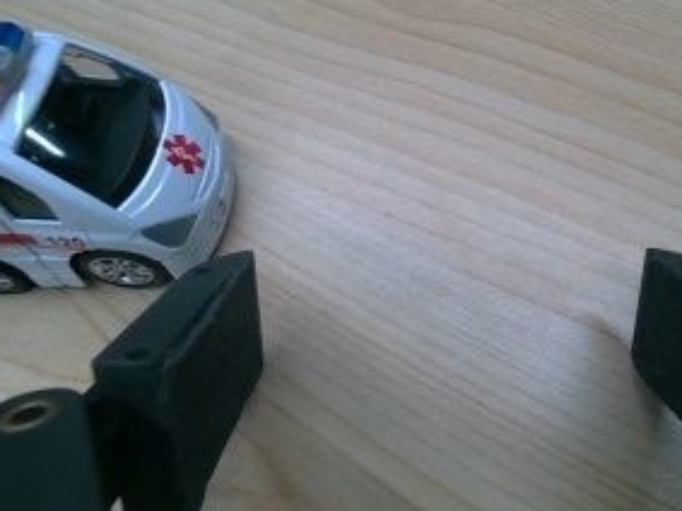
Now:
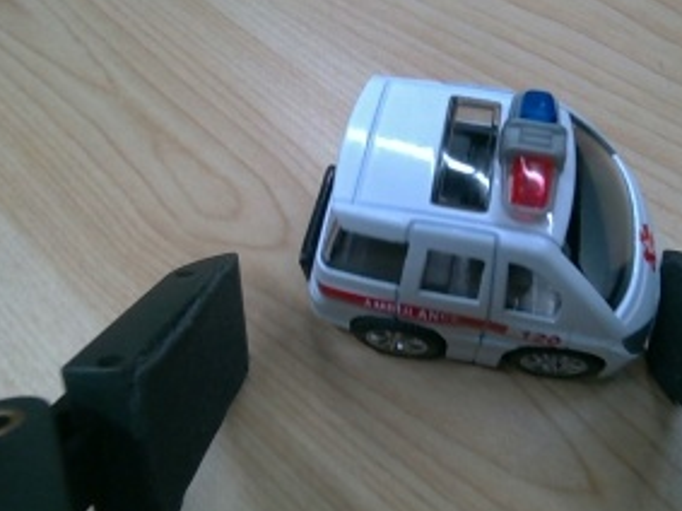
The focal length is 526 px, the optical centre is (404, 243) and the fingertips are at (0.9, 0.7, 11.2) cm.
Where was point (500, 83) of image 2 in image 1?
[118, 48]
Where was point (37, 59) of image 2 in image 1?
out of view
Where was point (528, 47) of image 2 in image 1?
[154, 14]
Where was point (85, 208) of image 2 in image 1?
out of view
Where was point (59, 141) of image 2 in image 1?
out of view
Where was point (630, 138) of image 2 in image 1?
[227, 78]
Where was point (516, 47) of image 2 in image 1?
[143, 15]
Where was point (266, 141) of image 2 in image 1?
out of view
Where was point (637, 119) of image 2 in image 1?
[239, 61]
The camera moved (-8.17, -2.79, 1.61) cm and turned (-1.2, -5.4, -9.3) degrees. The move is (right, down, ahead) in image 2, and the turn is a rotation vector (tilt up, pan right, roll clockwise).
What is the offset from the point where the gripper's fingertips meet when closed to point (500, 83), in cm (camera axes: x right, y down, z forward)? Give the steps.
In image 1: (118, 48)
Lens distortion: small
Without the rotation = (118, 48) rotated by (1.2, 5.4, 9.3) degrees = (211, 6)
Shift in x = 211 − 500 = -289 px
Pixels from centre = 211 − 404 = -193 px
Depth = (focal length × move right − pixels from centre × move ahead) ÷ shift = (526 × (-8.17) − (-193) × 1.61) ÷ (-289) = (-4297.42 − (-310.73)) ÷ (-289) = -3986.69 ÷ (-289) = 13.8 cm
Right of the camera = (x − centre x) × depth ÷ focal length = (500 − 404) × 13.8 ÷ 526 = 2.5 cm
Down from the camera = (y − centre y) × depth ÷ focal length = (83 − 243) × 13.8 ÷ 526 = -4.2 cm
From the fingertips = (right, down, depth) − fingertips = (2.5, -4.2, 13.8) − (0.9, 0.7, 11.2) = (1.6, -4.9, 2.6) cm
Between the fingers? no
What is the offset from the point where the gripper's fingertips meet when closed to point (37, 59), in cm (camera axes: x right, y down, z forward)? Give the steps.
In image 1: out of view, so can't triangulate
Depth by eye ≈ 14.1 cm
Right of the camera = (x − centre x) × depth ÷ focal length = (37 − 404) × 14.1 ÷ 526 = -9.8 cm
Down from the camera = (y − centre y) × depth ÷ focal length = (59 − 243) × 14.1 ÷ 526 = -4.9 cm
From the fingertips = (right, down, depth) − fingertips = (-9.8, -4.9, 14.1) − (0.9, 0.7, 11.2) = (-10.7, -5.6, 2.9) cm
Between the fingers? no
